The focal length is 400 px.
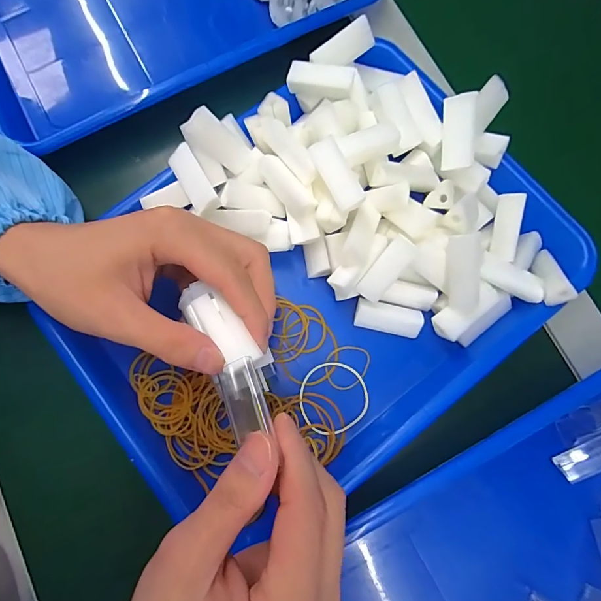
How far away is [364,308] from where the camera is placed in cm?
28.3

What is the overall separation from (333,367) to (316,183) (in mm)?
128

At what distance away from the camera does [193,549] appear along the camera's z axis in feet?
0.495

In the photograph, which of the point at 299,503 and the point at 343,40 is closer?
the point at 299,503

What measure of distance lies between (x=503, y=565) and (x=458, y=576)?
0.030 meters

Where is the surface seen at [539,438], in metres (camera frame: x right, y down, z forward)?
(0.162, 0.094, 0.278)

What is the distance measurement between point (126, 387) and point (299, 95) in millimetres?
246

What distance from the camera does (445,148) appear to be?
28.1cm

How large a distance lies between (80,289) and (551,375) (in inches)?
12.32

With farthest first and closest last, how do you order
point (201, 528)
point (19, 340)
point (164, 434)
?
point (19, 340) → point (164, 434) → point (201, 528)

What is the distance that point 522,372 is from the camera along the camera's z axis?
0.998 feet

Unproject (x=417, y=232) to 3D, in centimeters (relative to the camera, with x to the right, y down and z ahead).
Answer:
(7.5, -4.3, 26.4)

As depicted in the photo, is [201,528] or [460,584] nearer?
[201,528]

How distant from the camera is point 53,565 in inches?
11.73

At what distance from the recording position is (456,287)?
267 millimetres

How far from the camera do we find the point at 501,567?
262mm

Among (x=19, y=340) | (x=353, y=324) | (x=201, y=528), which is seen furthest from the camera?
(x=19, y=340)

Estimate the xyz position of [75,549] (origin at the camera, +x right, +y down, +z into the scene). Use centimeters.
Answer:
(-18.5, 20.5, 30.9)

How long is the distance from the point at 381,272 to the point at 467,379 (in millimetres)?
89

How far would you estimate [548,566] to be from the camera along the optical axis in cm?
25.9

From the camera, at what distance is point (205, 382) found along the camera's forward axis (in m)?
0.269
